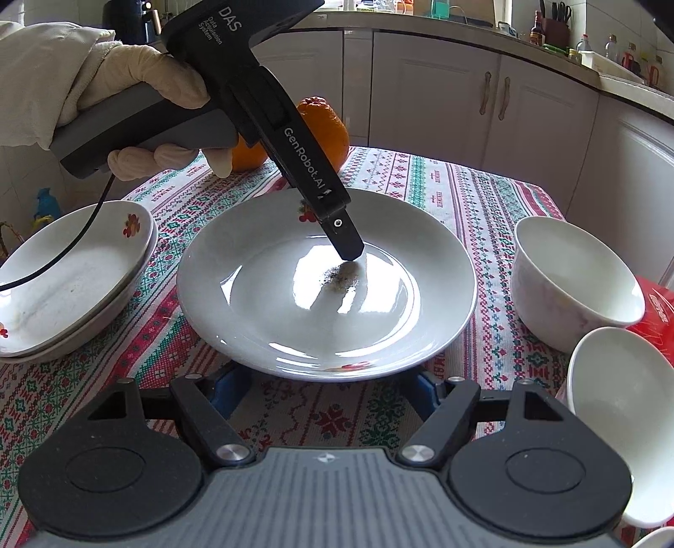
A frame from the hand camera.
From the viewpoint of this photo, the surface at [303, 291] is 0.18 meters away.
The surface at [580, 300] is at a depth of 0.18 meters.
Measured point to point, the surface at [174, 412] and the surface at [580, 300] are 0.26 meters apart.
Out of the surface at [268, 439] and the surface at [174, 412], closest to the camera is the surface at [174, 412].
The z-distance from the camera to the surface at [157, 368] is 0.16 meters.
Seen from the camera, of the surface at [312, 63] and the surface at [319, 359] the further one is the surface at [312, 63].
